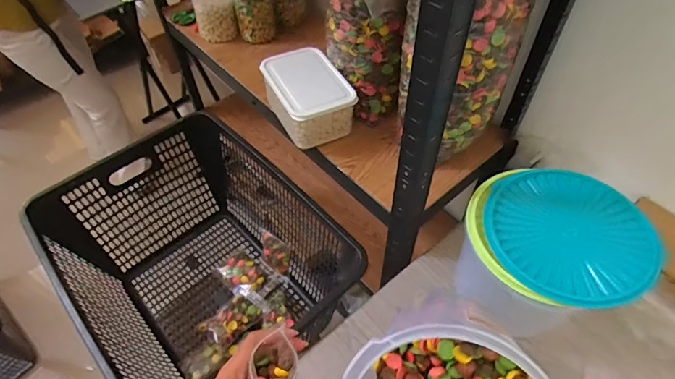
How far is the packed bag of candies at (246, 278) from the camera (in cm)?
100.7
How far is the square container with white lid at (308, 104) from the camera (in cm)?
79.9
